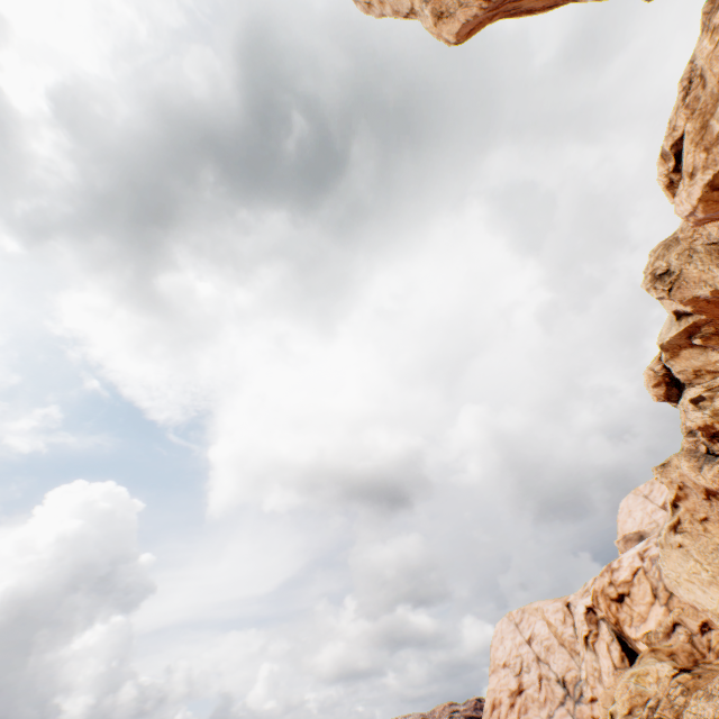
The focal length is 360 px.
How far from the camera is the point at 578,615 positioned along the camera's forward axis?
2328 inches

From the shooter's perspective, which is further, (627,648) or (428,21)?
(627,648)

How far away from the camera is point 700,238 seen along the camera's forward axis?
17.1 m

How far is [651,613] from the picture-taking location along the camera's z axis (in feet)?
149

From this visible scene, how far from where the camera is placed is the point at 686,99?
12.6m

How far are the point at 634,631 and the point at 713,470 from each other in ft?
118

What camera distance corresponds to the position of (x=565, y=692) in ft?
210

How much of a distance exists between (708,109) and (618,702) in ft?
158

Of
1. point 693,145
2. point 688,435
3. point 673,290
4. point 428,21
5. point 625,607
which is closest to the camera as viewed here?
point 693,145

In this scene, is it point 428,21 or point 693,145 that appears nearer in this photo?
point 693,145

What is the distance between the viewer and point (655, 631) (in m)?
40.1

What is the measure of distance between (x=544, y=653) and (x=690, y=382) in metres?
73.2

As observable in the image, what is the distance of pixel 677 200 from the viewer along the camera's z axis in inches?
485

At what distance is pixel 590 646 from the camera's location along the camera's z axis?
2105 inches

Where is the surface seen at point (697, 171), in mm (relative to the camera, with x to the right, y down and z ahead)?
(10469, -5836, 11148)

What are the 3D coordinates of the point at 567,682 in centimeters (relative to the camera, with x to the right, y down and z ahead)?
(3721, 5767, 6419)

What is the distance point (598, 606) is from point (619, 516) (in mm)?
29606

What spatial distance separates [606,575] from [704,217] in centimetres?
5869

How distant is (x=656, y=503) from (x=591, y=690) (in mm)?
35349

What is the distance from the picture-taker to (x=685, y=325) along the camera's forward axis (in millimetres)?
21359

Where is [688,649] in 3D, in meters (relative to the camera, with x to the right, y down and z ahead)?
(32.53, 28.75, 35.59)

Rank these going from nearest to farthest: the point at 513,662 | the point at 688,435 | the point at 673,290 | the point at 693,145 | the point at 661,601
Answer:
the point at 693,145 < the point at 673,290 < the point at 688,435 < the point at 661,601 < the point at 513,662

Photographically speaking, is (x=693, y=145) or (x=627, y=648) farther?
(x=627, y=648)
